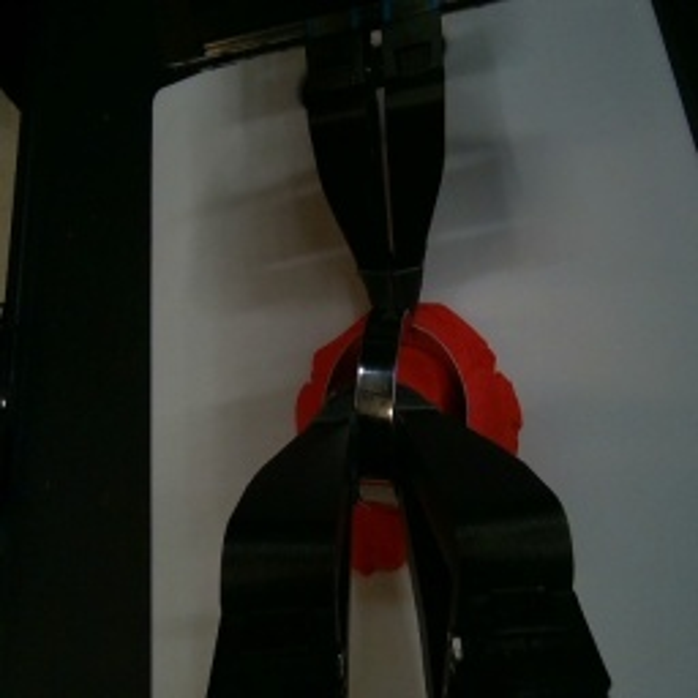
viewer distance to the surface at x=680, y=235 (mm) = 178
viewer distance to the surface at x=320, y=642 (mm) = 68
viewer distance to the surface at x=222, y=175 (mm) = 248
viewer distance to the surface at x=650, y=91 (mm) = 196
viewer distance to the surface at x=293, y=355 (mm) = 210
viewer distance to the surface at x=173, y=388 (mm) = 223
